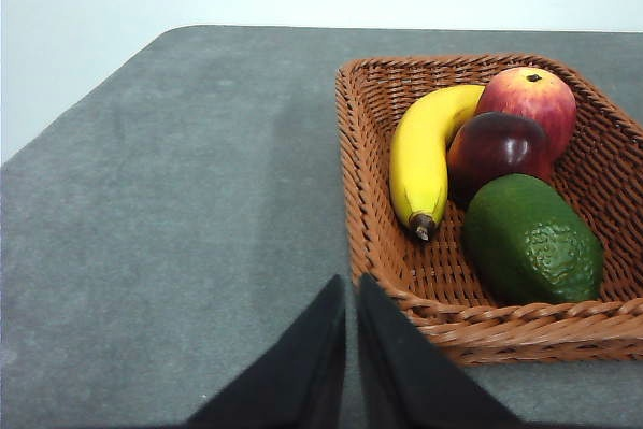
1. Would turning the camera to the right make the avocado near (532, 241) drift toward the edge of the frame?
no
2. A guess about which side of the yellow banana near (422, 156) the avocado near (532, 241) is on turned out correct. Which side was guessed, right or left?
right
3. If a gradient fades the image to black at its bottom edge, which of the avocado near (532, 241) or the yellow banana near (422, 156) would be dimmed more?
the avocado
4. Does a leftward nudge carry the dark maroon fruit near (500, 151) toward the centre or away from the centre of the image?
toward the centre
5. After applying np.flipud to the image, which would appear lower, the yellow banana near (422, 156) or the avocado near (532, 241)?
the yellow banana
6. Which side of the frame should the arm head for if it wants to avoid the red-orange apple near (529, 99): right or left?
left
